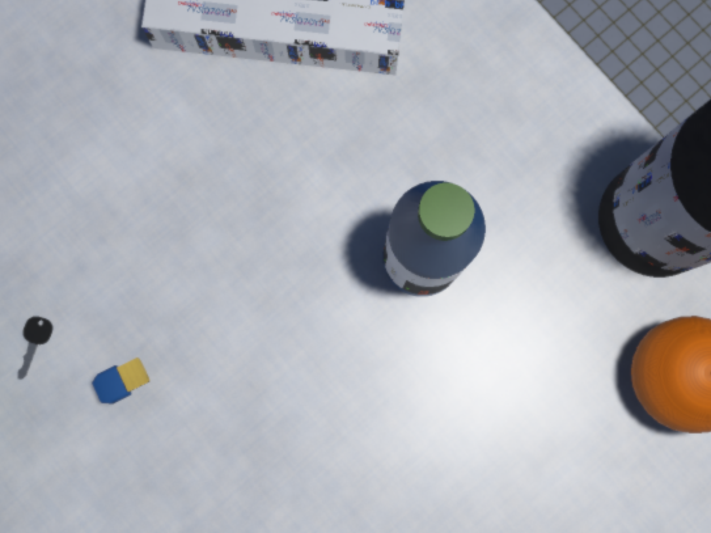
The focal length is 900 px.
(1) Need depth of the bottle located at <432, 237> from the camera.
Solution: Roughly 0.500 metres
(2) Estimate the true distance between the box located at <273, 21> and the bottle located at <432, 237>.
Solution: Roughly 0.239 metres
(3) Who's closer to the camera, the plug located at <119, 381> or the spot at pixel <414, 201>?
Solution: The spot at pixel <414, 201>
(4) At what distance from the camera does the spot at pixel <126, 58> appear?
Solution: Roughly 0.686 metres
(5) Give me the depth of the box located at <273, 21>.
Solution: Roughly 0.646 metres
